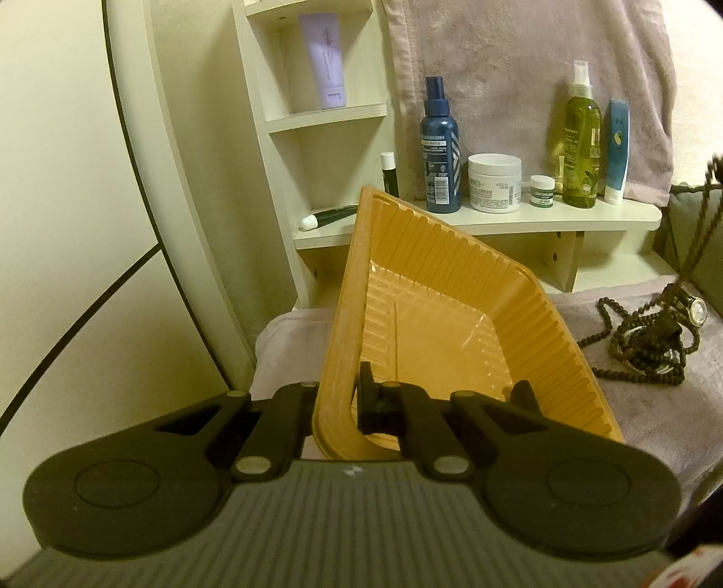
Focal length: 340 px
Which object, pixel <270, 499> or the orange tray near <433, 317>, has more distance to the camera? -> orange tray near <433, 317>
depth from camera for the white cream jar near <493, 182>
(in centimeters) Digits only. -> 33.0
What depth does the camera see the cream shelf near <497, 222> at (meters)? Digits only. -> 0.335
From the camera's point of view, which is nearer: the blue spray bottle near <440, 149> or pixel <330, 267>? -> blue spray bottle near <440, 149>
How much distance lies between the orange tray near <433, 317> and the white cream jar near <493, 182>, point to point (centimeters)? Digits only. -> 16.5
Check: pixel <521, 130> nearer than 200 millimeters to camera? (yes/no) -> no
